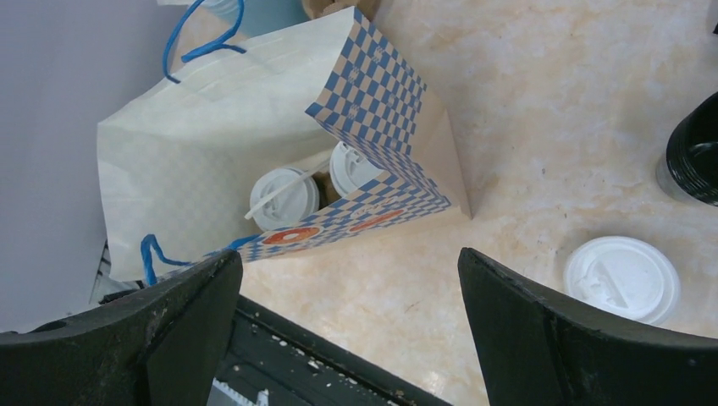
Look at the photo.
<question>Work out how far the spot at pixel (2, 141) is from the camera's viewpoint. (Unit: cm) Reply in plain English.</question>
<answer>60cm from the camera.</answer>
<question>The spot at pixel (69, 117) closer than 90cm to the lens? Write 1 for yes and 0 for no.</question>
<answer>1</answer>
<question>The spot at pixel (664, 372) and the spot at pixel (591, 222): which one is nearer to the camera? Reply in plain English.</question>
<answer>The spot at pixel (664, 372) is closer to the camera.</answer>
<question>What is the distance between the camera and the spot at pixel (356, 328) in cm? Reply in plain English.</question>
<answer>Maybe 51cm.</answer>
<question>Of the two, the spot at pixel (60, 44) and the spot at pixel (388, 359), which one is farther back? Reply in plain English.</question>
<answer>The spot at pixel (60, 44) is deeper.</answer>
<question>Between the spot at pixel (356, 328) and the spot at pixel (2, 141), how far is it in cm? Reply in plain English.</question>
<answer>The distance is about 66cm.</answer>
